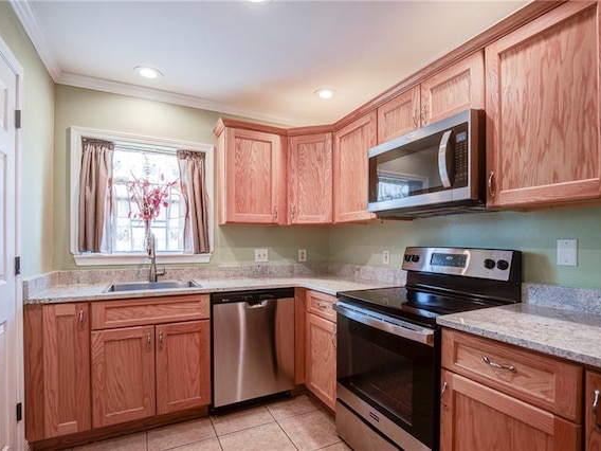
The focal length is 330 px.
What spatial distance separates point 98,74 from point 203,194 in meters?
1.13

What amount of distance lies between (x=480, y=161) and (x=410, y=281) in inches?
38.7

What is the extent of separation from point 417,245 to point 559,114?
1204 mm

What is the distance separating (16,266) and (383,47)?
2403mm

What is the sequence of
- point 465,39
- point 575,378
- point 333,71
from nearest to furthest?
point 575,378
point 465,39
point 333,71

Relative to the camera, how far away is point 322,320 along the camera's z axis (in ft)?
7.64

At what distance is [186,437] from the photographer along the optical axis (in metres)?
2.12

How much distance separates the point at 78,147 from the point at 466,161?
264 centimetres

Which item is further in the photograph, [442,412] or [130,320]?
[130,320]

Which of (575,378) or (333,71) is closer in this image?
(575,378)

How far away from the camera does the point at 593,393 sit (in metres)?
0.93

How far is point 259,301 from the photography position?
8.03 feet

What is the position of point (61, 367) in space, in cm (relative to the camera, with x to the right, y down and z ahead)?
(-139, 83, 199)

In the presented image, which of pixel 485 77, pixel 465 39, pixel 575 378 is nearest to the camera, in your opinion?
pixel 575 378

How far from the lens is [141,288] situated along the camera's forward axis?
2598mm

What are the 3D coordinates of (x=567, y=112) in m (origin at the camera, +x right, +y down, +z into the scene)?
(1.03, -0.44, 1.26)

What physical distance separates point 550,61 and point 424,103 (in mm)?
640

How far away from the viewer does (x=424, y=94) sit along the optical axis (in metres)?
1.88

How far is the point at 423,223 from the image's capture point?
7.54 feet

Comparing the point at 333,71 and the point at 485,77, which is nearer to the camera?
the point at 485,77

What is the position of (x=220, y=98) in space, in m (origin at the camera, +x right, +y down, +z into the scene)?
(-0.68, -1.09, 2.88)

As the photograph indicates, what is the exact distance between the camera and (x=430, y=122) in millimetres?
1839

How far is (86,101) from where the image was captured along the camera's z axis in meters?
2.58
